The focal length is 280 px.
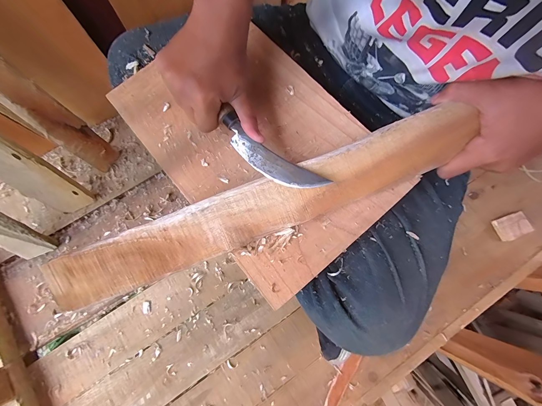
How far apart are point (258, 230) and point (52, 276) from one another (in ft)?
0.679

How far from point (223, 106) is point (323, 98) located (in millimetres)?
121

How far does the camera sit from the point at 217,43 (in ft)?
0.862

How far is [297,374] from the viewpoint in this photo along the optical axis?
0.466m

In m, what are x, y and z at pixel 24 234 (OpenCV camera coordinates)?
(-0.407, 0.052, 0.457)

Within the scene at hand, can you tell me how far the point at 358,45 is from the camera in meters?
0.342

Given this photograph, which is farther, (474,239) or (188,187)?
(474,239)

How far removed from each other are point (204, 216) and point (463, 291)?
0.508 meters

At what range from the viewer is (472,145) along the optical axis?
0.275 m

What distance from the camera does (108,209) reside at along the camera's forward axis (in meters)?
0.527

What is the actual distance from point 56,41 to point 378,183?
49.4 cm

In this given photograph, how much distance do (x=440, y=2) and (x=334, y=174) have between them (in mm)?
165

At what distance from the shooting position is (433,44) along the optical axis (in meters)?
0.275

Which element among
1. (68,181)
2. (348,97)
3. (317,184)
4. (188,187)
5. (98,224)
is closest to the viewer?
(317,184)

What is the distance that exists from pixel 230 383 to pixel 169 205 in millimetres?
330

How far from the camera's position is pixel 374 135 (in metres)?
0.277

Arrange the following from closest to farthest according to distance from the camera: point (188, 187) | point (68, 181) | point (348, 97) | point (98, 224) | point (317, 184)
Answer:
point (317, 184) → point (188, 187) → point (348, 97) → point (68, 181) → point (98, 224)

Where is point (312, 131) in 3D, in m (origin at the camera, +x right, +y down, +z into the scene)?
(0.047, -0.082, 0.316)

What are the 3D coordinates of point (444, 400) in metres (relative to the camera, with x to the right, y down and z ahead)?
(1.104, 1.258, 1.763)

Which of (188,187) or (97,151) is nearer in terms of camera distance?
(188,187)

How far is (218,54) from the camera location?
0.263 meters

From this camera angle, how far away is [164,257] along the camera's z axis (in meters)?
0.277

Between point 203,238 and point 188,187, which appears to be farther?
point 188,187
